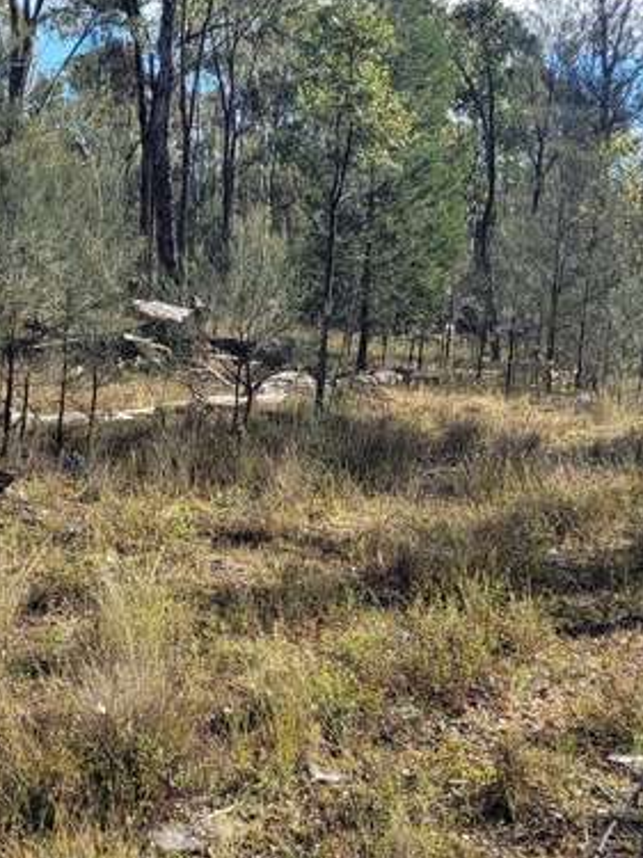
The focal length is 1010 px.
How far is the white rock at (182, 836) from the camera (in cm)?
391.6
